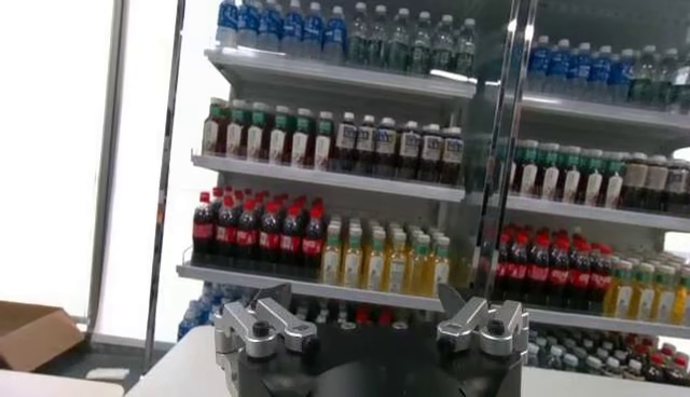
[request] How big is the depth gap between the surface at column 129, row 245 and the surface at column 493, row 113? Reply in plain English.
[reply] Subtracting the depth of the surface at column 493, row 113 from that of the surface at column 129, row 245 gives 744 millimeters.
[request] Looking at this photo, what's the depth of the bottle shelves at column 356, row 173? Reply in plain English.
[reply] The bottle shelves at column 356, row 173 has a depth from the camera of 1153 millimeters.
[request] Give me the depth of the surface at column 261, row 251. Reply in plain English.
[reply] From the lens, the surface at column 261, row 251 is about 1148 millimeters away.
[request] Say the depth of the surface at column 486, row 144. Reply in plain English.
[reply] The surface at column 486, row 144 sits 1048 millimeters from the camera.
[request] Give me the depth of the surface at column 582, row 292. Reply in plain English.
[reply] The surface at column 582, row 292 appears at a camera distance of 1170 millimeters.
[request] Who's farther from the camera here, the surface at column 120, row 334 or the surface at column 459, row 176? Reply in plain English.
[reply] Checking the surface at column 120, row 334 against the surface at column 459, row 176, the farther from the camera turns out to be the surface at column 120, row 334.
